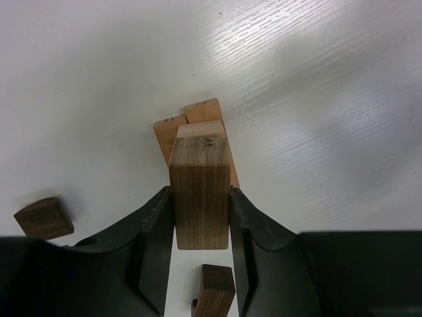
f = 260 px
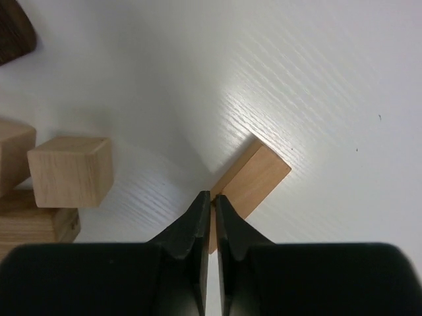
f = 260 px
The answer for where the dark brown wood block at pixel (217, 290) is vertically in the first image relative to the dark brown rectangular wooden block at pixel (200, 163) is down.
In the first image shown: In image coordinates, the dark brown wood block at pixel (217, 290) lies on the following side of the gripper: right.
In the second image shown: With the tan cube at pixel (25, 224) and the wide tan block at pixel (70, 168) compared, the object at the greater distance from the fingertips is the tan cube.
